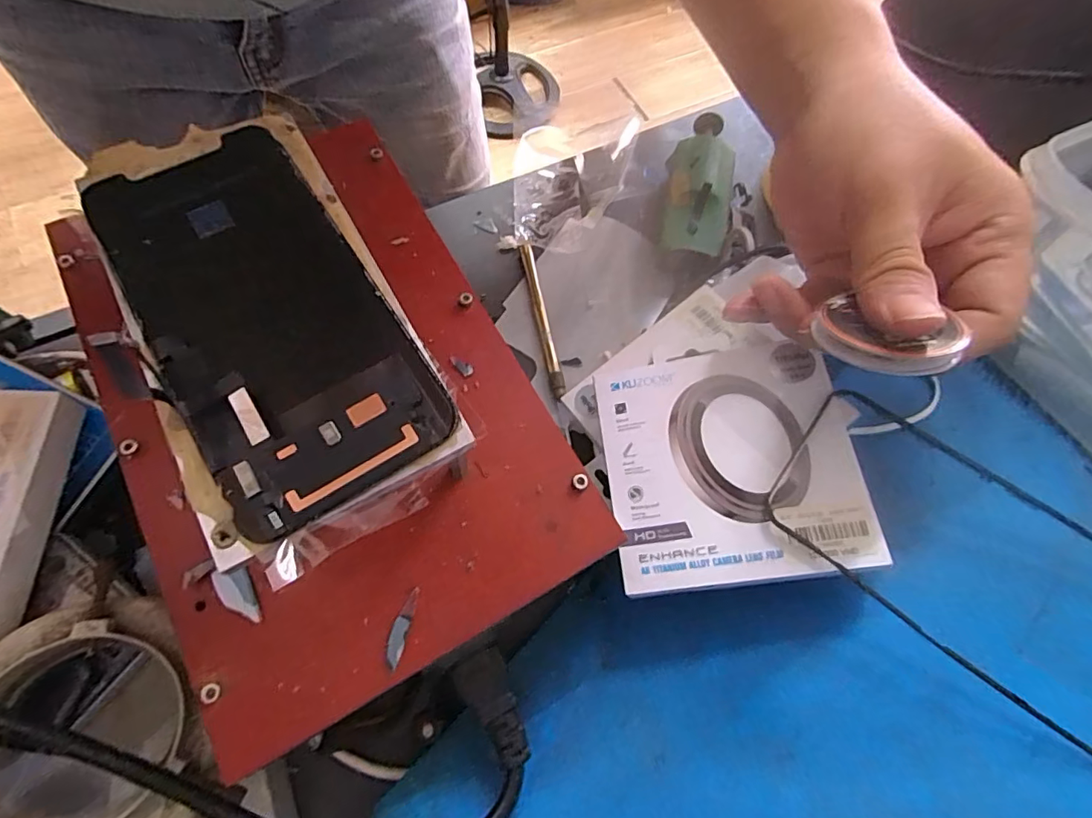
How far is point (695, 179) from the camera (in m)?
0.341
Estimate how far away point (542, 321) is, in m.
0.332
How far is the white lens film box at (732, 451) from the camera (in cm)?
23.3
